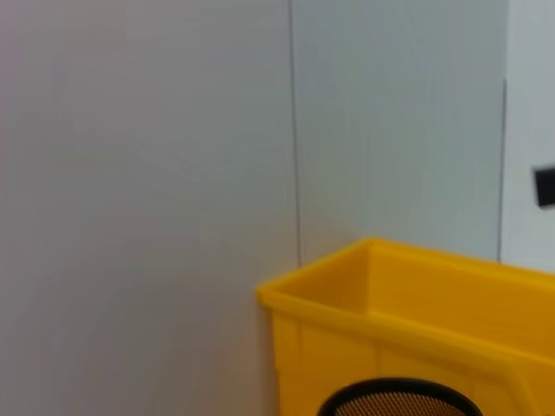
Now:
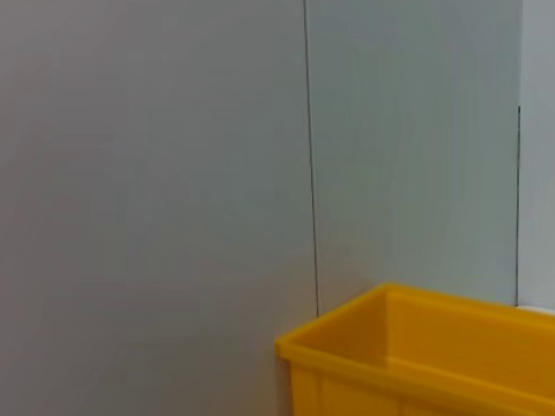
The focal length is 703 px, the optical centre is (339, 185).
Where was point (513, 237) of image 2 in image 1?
[498, 200]
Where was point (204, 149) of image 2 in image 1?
[188, 94]
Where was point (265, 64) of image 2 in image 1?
[251, 11]
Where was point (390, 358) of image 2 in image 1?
[371, 311]
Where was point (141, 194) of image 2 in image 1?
[125, 136]
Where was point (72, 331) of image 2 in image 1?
[54, 266]
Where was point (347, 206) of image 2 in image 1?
[332, 160]
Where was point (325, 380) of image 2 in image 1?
[305, 327]
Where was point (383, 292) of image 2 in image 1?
[366, 246]
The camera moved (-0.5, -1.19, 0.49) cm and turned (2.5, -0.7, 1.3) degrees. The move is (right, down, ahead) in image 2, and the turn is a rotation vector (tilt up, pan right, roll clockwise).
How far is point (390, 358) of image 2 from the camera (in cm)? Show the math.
Match in image 1: (371, 311)
Lens distortion: small
With the camera's turn undone = (371, 311) rotated by (-2.5, 0.7, -1.3) degrees = (383, 342)
Shift in y = 342 − 358 = -16 px
Pixels from centre = 342 − 185 = 157 px
Depth = (focal length × move down − pixels from centre × move ahead) ÷ shift = (703 × (-1.19) − 157 × 0.49) ÷ (-16) = (-836.57 − 76.93) ÷ (-16) = -913.5 ÷ (-16) = 57.1 cm
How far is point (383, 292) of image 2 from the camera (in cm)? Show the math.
Match in image 1: (366, 246)
Lens distortion: small
With the camera's turn undone = (366, 246) rotated by (-2.5, 0.7, -1.3) degrees = (376, 276)
Shift in y = 276 − 292 = -16 px
Pixels from centre = 276 − 185 = 91 px
Depth = (focal length × move down − pixels from centre × move ahead) ÷ shift = (703 × (-1.19) − 91 × 0.49) ÷ (-16) = (-836.57 − 44.59) ÷ (-16) = -881.16 ÷ (-16) = 55.1 cm
